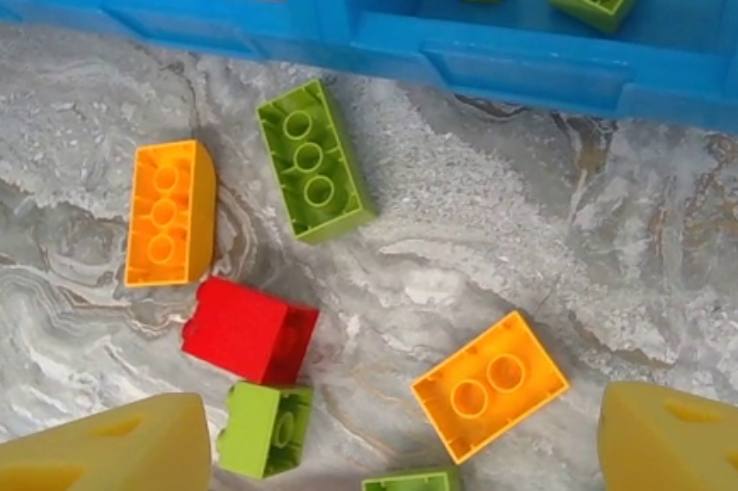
The real width of the orange lego @ (500, 379) is roughly 31 mm.
The longest side of the long lime green lego @ (327, 201) is approximately 67 mm.
The physical length of the orange lego @ (500, 379) comes to roughly 47 mm.
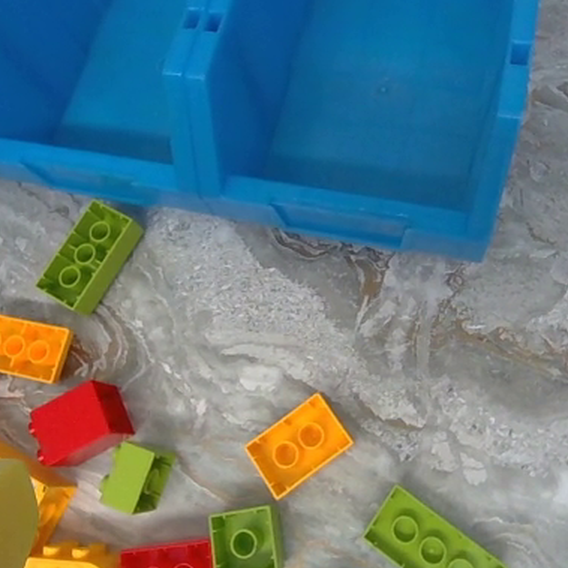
The real width of the orange brick @ (309, 436) is roughly 32 mm.
The longest side of the orange brick @ (309, 436) is approximately 47 mm.
